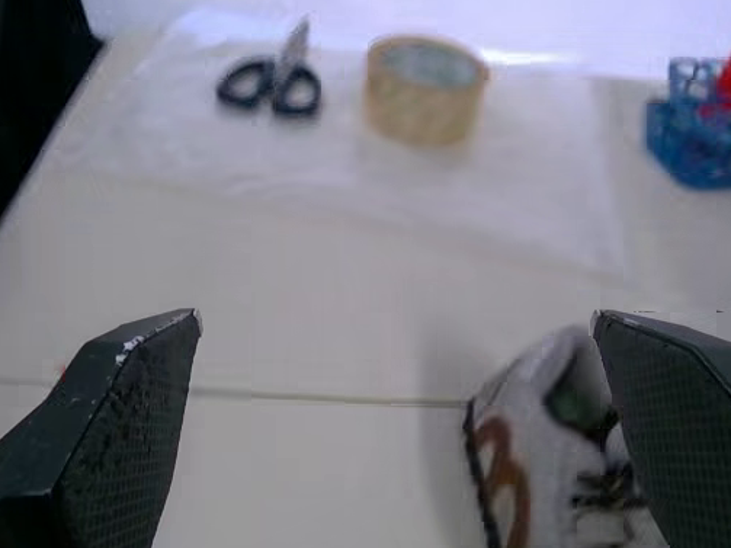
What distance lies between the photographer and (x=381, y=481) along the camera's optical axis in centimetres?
24.3

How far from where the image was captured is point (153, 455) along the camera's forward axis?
76mm

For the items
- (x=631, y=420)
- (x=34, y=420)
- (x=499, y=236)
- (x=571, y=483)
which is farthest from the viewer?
(x=499, y=236)

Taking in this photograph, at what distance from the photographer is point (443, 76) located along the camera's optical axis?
44.5 cm

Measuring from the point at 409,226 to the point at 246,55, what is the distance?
0.775 ft

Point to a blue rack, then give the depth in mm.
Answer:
(730, 151), 431 mm

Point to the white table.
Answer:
[244,480]

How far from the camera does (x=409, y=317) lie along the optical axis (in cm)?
31.1

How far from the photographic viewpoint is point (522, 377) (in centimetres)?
23.6

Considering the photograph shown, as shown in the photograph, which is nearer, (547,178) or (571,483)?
(571,483)

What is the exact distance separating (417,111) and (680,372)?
362mm

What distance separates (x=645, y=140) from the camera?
0.478 m

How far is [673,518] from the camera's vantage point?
0.078 m

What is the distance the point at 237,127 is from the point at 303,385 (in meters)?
0.222

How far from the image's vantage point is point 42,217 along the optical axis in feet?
1.072

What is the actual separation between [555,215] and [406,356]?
0.547ft

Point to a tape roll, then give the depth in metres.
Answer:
[425, 86], 0.408 metres

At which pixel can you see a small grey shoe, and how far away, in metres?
(555,493), 0.201 metres

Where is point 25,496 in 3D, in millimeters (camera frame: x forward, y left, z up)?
(54, 33, -22)

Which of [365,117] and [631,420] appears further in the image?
[365,117]

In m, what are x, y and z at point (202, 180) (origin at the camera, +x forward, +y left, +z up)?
(0.367, 0.105, 0.060)
